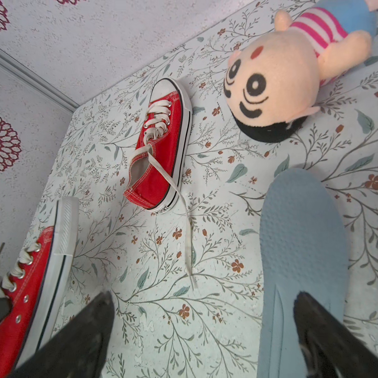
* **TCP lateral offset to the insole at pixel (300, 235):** 9.8 centimeters to the right
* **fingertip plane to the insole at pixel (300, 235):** 11.2 centimeters
